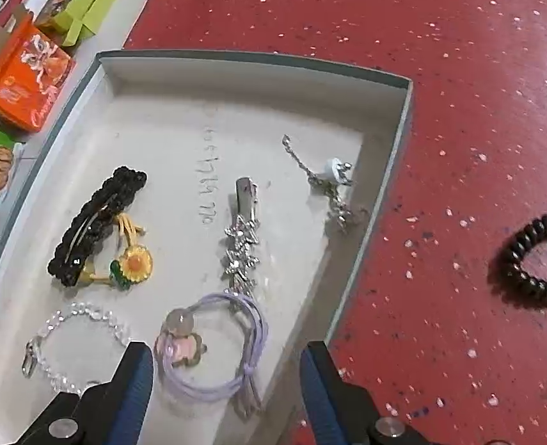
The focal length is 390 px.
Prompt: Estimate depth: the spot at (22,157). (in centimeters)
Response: 118.5 cm

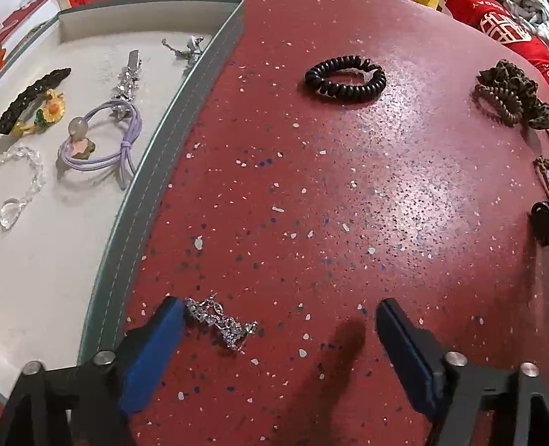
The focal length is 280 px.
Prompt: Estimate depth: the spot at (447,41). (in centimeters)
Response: 24.4 cm

